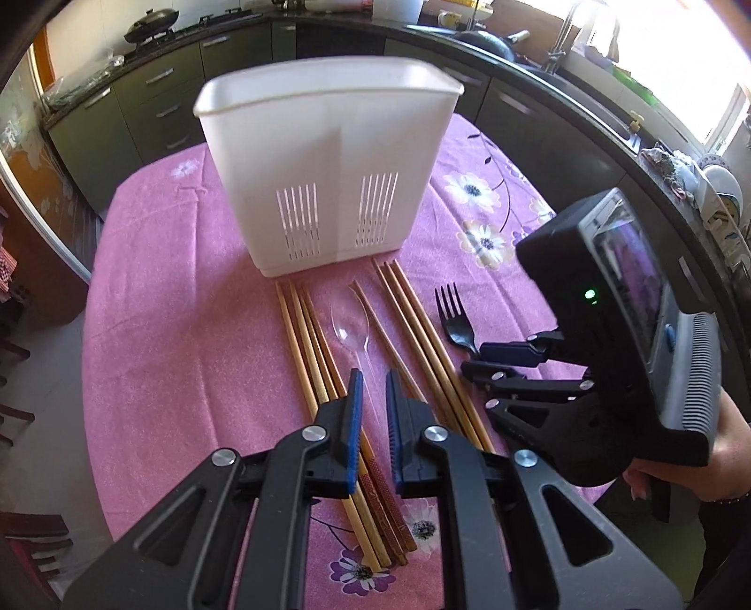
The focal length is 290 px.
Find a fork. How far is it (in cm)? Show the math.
Location: (455, 320)
Endpoints: (441, 287), (466, 350)
Apparent size = √((466 - 441)² + (350 - 287)²) = 68 px
Physical size ≈ 5.7 cm
Distance = focal length × physical size / apparent size = 290 × 5.7 / 68 = 24.3 cm
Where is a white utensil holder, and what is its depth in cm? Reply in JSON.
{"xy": [324, 151], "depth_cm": 13.7}
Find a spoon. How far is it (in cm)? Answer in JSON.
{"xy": [350, 323], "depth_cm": 22.6}
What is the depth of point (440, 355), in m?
0.219
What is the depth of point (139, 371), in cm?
18.4
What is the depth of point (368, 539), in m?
0.152
